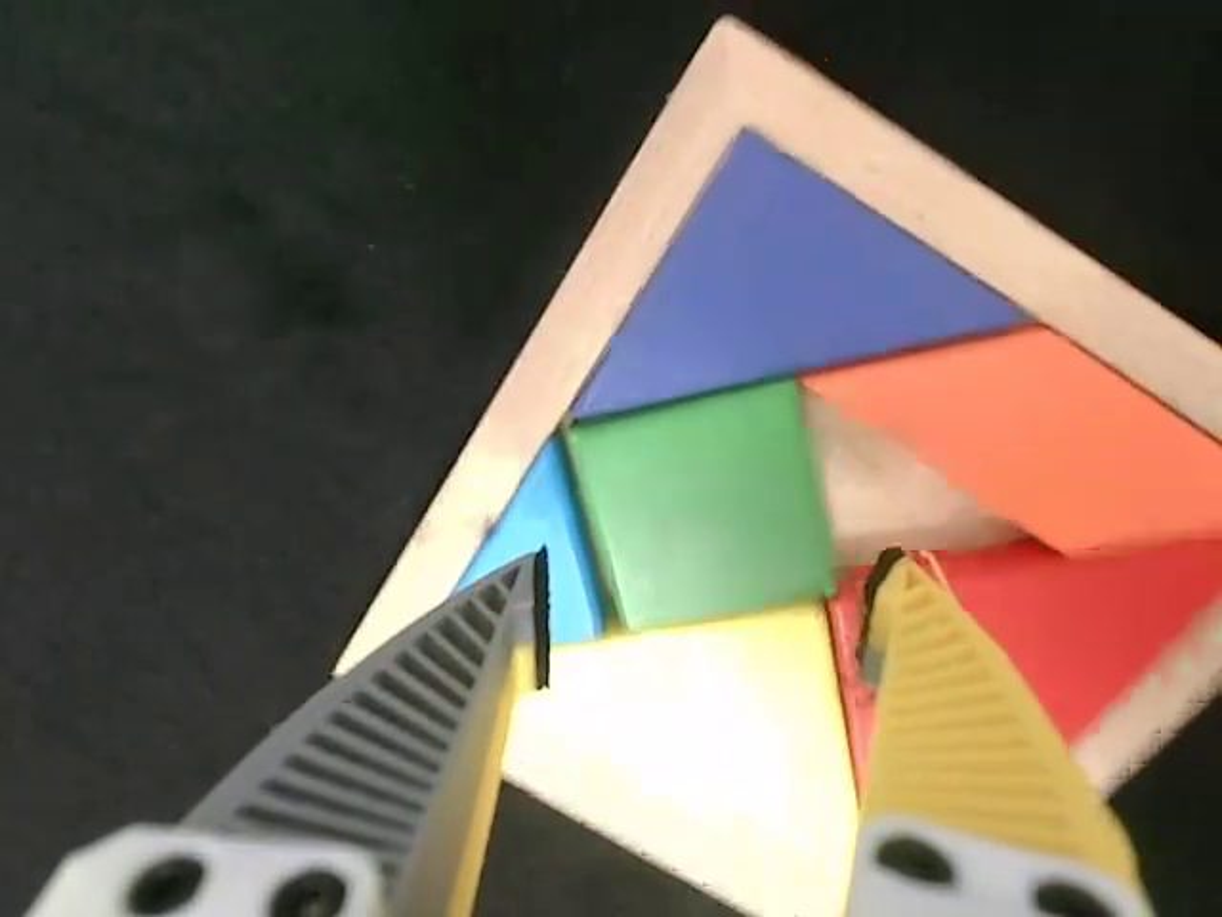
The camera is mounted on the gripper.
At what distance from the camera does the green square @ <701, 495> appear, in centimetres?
13.3

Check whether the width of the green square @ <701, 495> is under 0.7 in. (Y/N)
N

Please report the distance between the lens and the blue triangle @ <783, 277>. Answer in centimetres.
12.1

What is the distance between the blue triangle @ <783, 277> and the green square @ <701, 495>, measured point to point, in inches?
1.4

